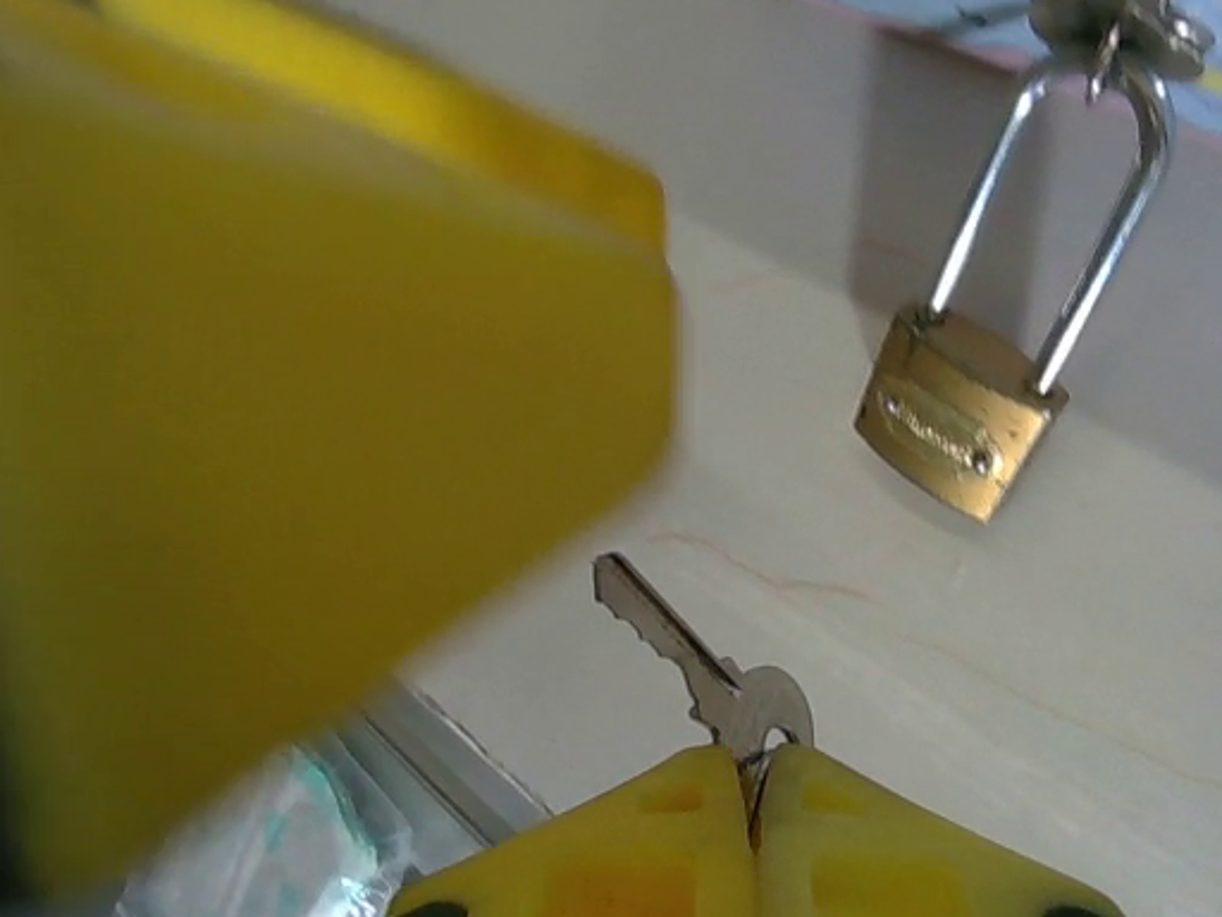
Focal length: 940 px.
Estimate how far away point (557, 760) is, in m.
0.212
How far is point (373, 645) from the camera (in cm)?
4.6
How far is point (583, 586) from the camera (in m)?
0.208
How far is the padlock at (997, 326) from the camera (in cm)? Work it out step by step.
Physical size ≈ 7.2 cm
Edges: (915, 484), (1138, 59)
Size in the image = √((1138 − 915)² + (484 − 59)²) = 480 px
Depth = focal length × physical size ÷ size in the image = 940 × 7.2 ÷ 480 = 14.1 cm
